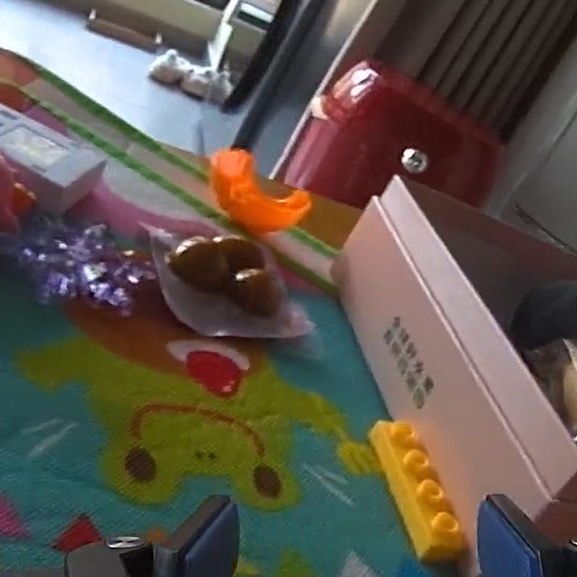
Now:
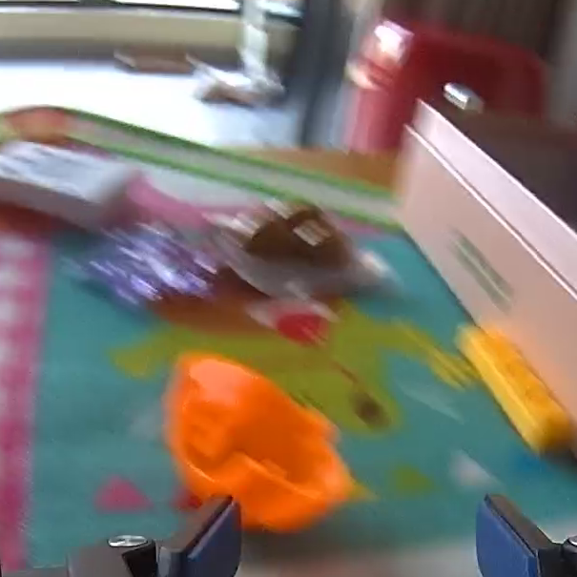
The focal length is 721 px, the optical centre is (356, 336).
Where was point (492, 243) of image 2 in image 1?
[427, 337]
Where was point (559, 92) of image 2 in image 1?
[507, 180]
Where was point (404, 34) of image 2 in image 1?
[373, 76]
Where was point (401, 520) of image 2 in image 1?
out of view
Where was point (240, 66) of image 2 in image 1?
[203, 59]
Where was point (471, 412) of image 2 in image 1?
[367, 505]
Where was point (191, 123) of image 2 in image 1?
[137, 99]
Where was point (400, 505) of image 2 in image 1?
out of view
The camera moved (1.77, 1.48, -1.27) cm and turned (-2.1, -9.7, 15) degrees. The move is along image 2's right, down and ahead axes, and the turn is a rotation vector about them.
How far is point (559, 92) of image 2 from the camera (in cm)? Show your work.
Match in image 1: (507, 180)
Lens distortion: too large to triangulate
Depth by eye ≈ 109.4 cm
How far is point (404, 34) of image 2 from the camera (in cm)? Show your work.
Match in image 1: (373, 76)
Lens distortion: too large to triangulate
Depth by eye ≈ 86.7 cm
